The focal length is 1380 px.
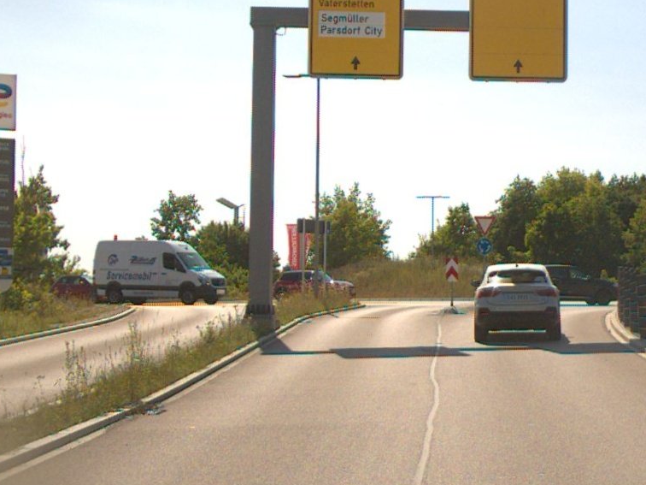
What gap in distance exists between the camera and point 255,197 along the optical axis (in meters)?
34.1

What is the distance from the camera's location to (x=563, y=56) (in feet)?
110

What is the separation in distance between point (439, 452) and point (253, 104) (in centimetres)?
2294

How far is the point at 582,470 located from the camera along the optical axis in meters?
10.7

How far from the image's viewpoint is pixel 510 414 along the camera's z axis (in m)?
14.8

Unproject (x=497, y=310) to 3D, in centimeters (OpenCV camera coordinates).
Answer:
(356, 132, 2796)

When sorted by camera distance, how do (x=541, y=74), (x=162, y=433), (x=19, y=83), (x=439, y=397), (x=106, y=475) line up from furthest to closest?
(x=19, y=83) → (x=541, y=74) → (x=439, y=397) → (x=162, y=433) → (x=106, y=475)

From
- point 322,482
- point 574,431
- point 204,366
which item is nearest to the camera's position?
point 322,482

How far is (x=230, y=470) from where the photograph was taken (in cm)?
1112

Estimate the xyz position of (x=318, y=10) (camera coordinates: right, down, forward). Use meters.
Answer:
(-0.09, -5.37, 34.03)

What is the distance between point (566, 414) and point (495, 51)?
2003 centimetres

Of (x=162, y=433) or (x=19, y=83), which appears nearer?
(x=162, y=433)

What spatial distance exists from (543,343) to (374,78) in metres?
9.13

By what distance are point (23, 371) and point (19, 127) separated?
1604 cm

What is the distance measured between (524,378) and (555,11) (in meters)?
16.2

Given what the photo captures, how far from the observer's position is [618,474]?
10297mm

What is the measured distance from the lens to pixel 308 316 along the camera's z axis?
41.6 meters

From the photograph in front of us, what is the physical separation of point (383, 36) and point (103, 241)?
29.8m

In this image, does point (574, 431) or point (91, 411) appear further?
point (91, 411)

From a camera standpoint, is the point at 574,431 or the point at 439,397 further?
the point at 439,397

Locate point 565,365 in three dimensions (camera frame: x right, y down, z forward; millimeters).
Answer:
(3812, 1859, 21540)

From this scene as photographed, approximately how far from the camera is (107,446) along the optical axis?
13119mm

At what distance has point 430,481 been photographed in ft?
33.5
